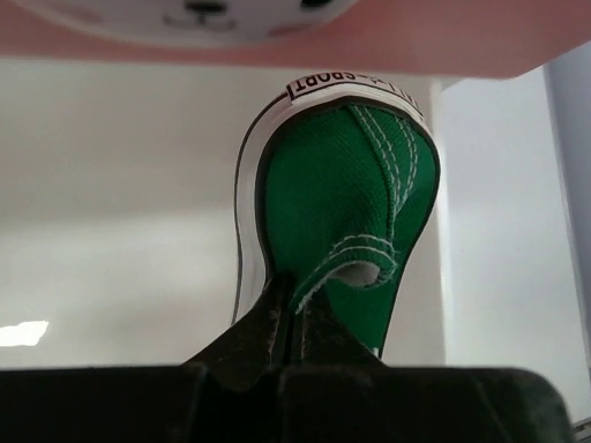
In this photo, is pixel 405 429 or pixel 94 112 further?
pixel 94 112

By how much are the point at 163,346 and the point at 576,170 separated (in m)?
0.604

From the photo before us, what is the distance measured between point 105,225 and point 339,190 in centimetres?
24.3

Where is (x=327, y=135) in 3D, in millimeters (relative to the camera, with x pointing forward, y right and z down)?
(118, 8, -22)

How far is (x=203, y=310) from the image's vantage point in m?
0.335

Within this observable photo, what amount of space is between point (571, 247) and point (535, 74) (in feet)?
0.805

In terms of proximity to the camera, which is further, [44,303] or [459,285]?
[459,285]

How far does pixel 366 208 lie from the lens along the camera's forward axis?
0.114 metres

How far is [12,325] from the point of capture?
29.4 cm

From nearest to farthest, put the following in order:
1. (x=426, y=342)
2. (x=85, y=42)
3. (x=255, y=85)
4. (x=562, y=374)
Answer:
(x=85, y=42)
(x=255, y=85)
(x=426, y=342)
(x=562, y=374)

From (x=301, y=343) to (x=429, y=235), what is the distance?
45.2 centimetres

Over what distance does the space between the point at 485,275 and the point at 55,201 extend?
1.515 feet

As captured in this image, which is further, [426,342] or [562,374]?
[562,374]

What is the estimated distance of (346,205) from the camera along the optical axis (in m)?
0.117

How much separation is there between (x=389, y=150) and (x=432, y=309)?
0.424 meters

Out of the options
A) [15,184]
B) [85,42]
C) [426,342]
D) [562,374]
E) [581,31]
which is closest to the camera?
[85,42]

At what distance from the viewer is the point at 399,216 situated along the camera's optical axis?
0.416ft

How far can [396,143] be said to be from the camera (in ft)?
0.391

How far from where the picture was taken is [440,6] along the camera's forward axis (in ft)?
0.391

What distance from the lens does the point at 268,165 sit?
0.128 m

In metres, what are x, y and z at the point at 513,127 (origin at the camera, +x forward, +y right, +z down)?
(0.583, 0.287, -0.124)

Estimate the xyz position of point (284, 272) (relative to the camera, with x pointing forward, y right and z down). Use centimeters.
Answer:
(13.0, -0.3, 1.5)

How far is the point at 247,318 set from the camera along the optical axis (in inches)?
4.05
